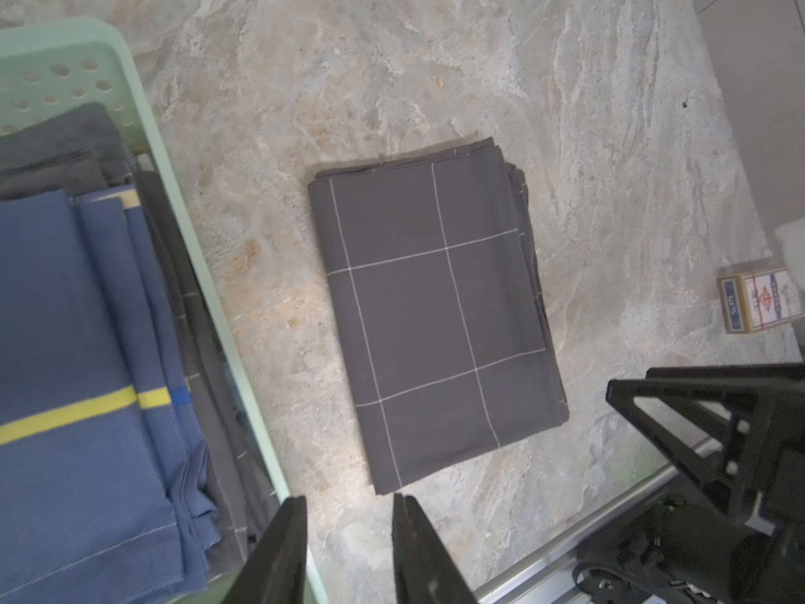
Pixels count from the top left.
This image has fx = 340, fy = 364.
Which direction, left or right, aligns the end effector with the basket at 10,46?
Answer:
left
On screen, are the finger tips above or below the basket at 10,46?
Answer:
below
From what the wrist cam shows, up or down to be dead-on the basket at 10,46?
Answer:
up
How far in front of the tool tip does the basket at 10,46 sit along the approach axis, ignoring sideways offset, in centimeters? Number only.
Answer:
13.5
